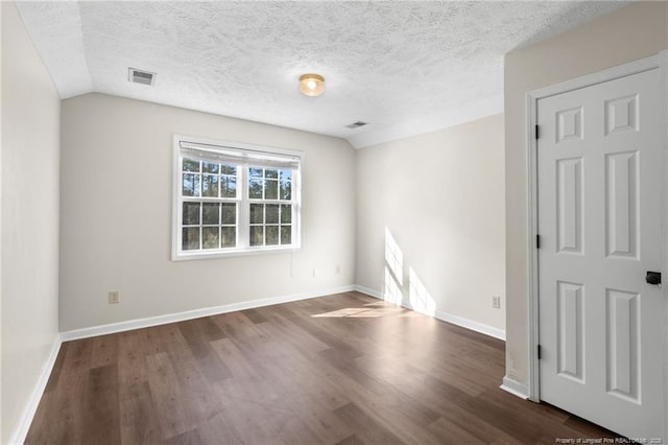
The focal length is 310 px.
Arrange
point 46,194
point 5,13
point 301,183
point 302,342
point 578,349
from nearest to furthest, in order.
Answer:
point 5,13 < point 578,349 < point 46,194 < point 302,342 < point 301,183

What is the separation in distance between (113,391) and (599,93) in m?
3.85

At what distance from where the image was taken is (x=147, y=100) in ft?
11.6

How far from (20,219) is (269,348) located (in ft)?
6.91

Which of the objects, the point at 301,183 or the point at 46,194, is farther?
the point at 301,183

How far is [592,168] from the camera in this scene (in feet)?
6.48

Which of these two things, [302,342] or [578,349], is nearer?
[578,349]

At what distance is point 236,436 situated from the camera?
6.00ft

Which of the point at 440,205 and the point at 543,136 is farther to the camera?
the point at 440,205

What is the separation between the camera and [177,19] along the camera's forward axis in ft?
6.68

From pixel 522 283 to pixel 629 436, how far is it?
981 mm

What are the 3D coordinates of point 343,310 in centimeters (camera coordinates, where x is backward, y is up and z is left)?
(-422, -119, -13)

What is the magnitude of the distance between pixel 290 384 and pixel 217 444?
71 centimetres

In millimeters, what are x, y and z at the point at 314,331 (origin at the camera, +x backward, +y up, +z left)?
(-3465, -1204, 213)

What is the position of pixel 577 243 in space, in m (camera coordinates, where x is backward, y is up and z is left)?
(-2.05, -0.14, -1.59)

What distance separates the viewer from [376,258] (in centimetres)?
495

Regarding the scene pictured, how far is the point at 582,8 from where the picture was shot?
1867 millimetres

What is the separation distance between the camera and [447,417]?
200cm

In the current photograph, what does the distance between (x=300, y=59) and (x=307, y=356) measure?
2562 mm

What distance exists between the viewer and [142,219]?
356 cm

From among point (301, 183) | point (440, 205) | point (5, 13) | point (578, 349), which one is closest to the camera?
point (5, 13)

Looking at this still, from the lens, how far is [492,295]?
3.39 meters

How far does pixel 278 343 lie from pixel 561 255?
2.54 metres
